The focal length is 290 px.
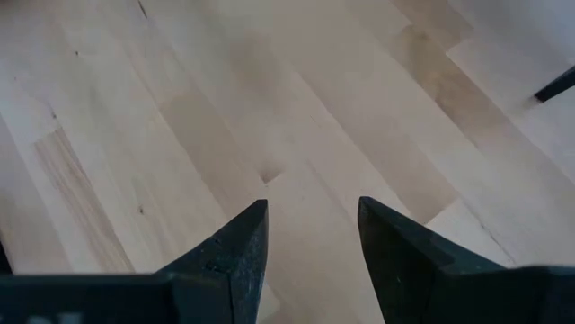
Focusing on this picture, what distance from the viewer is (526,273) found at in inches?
1.63

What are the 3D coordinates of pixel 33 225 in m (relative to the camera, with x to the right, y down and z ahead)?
(-0.241, 0.060, 0.274)

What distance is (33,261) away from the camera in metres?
0.27

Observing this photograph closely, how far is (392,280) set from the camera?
81mm

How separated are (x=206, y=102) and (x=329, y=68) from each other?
0.439 ft

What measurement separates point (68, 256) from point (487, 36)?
47.7 cm

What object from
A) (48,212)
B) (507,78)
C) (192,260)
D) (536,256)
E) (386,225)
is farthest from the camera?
(507,78)

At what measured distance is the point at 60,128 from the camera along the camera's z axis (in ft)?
0.98

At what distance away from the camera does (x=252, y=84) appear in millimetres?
306

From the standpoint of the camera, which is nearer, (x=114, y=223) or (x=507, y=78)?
(x=114, y=223)

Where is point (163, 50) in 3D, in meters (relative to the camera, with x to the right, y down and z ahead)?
(-0.136, -0.123, 0.319)

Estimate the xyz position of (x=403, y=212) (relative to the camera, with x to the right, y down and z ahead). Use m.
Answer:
(0.107, 0.046, 0.268)

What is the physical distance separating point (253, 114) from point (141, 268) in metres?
0.18

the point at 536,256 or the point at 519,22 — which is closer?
the point at 536,256

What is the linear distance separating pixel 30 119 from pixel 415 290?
0.39m

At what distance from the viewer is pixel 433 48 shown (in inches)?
12.25

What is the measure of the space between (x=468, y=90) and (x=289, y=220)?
22.6 cm

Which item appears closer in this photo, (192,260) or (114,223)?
(192,260)

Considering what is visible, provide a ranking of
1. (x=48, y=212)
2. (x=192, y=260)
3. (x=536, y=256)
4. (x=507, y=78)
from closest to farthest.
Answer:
1. (x=192, y=260)
2. (x=536, y=256)
3. (x=48, y=212)
4. (x=507, y=78)

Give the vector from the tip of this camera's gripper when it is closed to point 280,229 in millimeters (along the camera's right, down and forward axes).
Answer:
(-17, 43, 158)

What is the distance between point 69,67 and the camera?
31.7cm

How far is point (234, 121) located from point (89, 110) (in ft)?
0.51

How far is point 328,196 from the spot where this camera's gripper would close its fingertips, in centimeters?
16.7

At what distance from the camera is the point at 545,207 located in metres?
0.27

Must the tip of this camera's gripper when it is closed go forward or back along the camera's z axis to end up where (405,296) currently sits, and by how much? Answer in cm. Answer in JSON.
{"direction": "back", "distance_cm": 3.5}

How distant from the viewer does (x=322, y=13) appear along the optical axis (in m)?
0.33

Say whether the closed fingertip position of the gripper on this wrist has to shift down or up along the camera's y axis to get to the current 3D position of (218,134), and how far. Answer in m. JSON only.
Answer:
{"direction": "up", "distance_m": 0.047}
